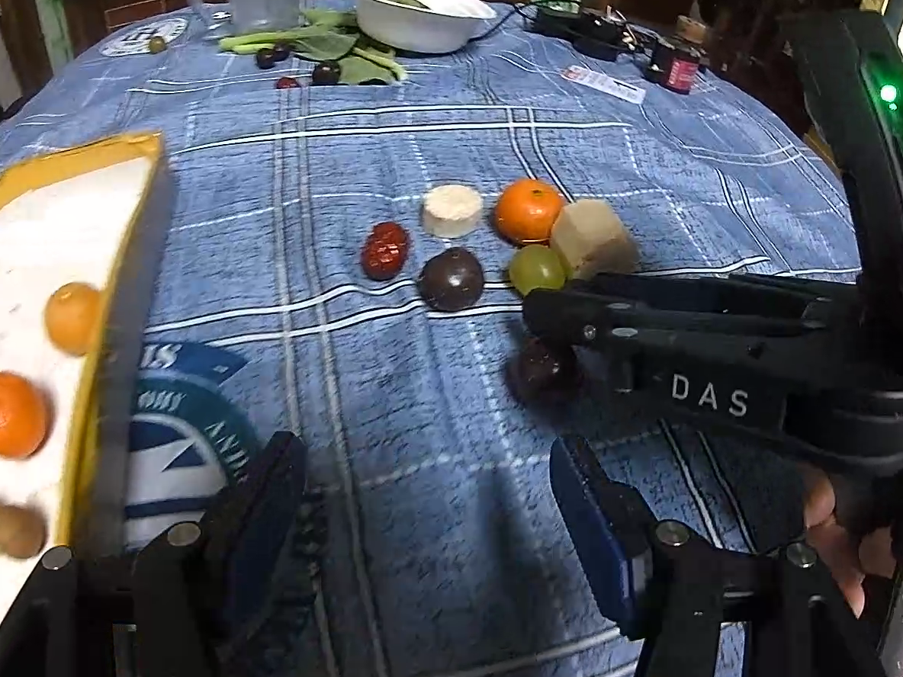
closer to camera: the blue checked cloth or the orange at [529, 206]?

The blue checked cloth.

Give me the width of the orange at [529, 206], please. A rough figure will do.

About 3 centimetres.

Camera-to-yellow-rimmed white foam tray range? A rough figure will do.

About 22 centimetres.

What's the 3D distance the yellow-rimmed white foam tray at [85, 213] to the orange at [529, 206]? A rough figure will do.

About 26 centimetres.

